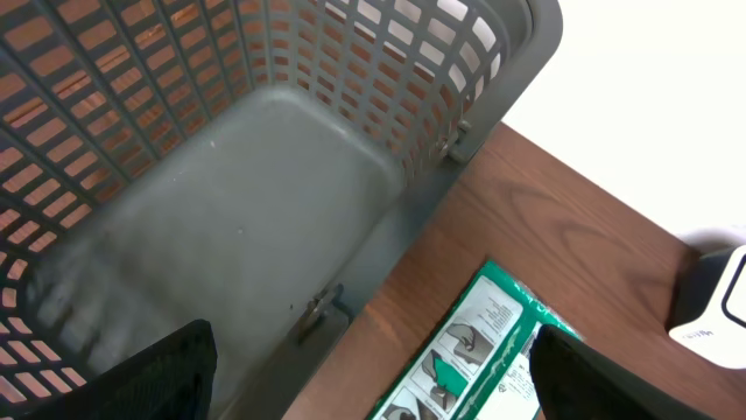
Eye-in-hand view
The side of the gripper that the green pack at x=464, y=380 is on is the right.
The grey basket at x=283, y=205 lies to the gripper's left.
